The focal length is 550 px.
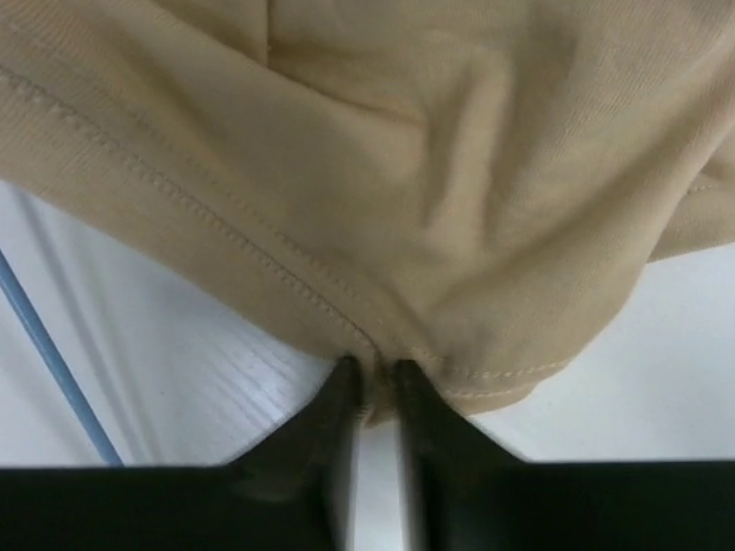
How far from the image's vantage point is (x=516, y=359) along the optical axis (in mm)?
139

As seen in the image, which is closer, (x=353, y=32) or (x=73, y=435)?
(x=353, y=32)

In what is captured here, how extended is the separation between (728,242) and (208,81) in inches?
5.35

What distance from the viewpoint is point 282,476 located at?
72 mm

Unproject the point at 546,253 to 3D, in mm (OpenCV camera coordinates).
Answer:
(43, -5, 131)

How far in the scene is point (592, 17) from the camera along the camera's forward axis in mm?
105

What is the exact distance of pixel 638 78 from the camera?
0.356 ft

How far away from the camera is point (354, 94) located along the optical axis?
128 millimetres

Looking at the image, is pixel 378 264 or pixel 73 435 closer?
pixel 378 264

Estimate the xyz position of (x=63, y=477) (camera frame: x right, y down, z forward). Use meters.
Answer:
(-0.018, 0.012, 0.033)

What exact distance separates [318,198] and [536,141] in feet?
0.169

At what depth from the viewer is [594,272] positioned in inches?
5.06

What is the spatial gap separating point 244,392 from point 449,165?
85mm

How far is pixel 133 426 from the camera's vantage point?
0.159m

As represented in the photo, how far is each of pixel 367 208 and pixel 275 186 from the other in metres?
0.022

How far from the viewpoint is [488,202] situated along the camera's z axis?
13.2cm

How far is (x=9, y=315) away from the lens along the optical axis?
0.152m

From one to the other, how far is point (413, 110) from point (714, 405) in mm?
125

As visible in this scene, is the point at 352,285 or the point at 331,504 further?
the point at 352,285

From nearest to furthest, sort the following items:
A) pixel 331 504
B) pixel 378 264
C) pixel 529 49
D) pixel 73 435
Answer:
pixel 331 504
pixel 529 49
pixel 378 264
pixel 73 435

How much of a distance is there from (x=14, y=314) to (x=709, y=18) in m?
0.178

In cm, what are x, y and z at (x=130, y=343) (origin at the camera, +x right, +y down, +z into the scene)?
(-6.6, 1.9, 15.4)

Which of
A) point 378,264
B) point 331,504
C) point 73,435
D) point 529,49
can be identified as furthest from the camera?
point 73,435
